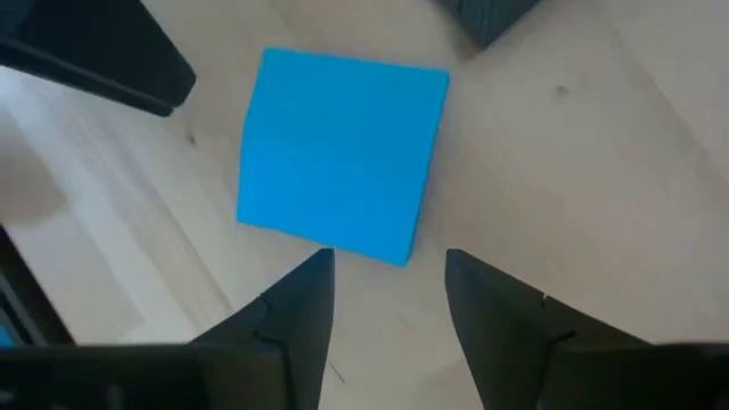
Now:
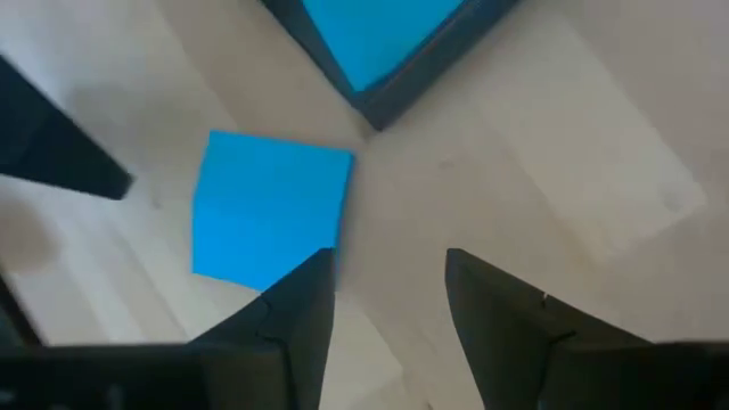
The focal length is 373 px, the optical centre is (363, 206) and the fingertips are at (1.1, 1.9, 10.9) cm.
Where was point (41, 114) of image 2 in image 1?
out of view
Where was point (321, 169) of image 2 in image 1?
[410, 92]
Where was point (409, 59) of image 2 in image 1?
out of view
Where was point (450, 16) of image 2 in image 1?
out of view
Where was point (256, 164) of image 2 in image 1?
[324, 87]
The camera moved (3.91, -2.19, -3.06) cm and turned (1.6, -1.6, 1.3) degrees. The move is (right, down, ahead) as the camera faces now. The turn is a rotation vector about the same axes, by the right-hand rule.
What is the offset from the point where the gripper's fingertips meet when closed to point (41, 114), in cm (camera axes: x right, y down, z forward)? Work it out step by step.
Match in image 1: out of view, so can't triangulate
Estimated depth ≈ 12.7 cm
Right of the camera ≈ -11.1 cm
Down from the camera ≈ -3.2 cm
From the fingertips = (right, down, depth) - fingertips = (-11.1, -3.2, 12.7) - (1.1, 1.9, 10.9) = (-12.2, -5.1, 1.8) cm
Between the fingers? no
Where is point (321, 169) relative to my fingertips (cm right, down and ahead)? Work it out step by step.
Match in image 1: (410, 92)
Lens distortion: small
Without the rotation = (410, 92) rotated by (-1.6, 1.6, -1.3) degrees = (418, 102)
Parallax in x = 418 - 321 = 97 px
Pixels from centre = 418 - 363 = 55 px
Depth = (focal length · move right - pixels from centre · move ahead) / parallax = (373 · 3.91 - 55 · (-3.06)) / 97 = (1458.43 - (-168.3)) / 97 = 1626.73 / 97 = 16.8 cm
Right of the camera = (x - centre x) · depth / focal length = (321 - 363) · 16.8 / 373 = -1.9 cm
Down from the camera = (y - centre y) · depth / focal length = (169 - 206) · 16.8 / 373 = -1.7 cm
From the fingertips = (right, down, depth) - fingertips = (-1.9, -1.7, 16.8) - (1.1, 1.9, 10.9) = (-3.0, -3.6, 5.9) cm
Between the fingers? no
